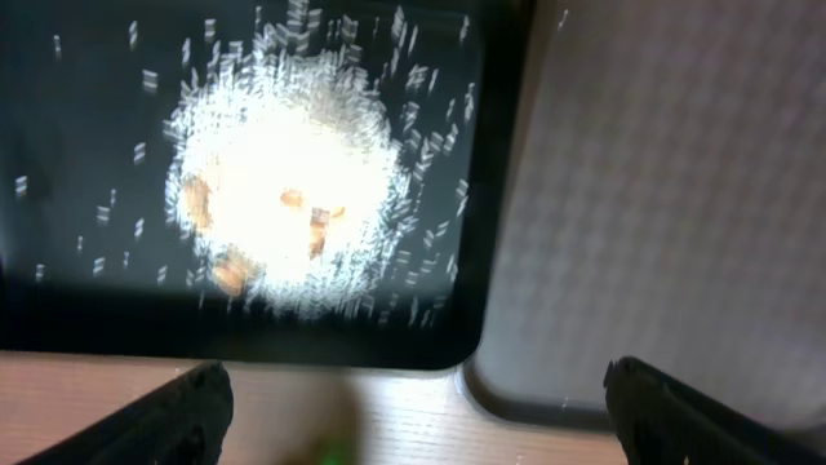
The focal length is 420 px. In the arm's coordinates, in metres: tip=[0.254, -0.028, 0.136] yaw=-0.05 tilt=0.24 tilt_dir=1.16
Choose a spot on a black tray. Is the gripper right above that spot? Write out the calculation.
Black tray: pixel (65, 315)
Going straight down, the gripper lands at: (392, 234)
Gap right in the picture ≈ -0.182 m
Gap up in the picture ≈ -0.045 m
Picture right, in the arm's axes = (cos(yaw), sin(yaw)) = (cos(-0.05), sin(-0.05)) = (0.999, -0.050)
Picture up, in the arm's axes = (-sin(yaw), cos(yaw)) = (0.050, 0.999)
Move = gap right × picture right + gap up × picture up = -0.182 × (0.999, -0.050) + (-0.045) × (0.050, 0.999) = (-0.184, -0.036) m
Target = tip + move = (0.254, -0.028) + (-0.184, -0.036) = (0.070, -0.064) m
Length of the move = √((-0.184)² + (-0.036)²) = 0.187 m
Lined up (within 0.02 m)? 0.187 ≥ 0.02, so no
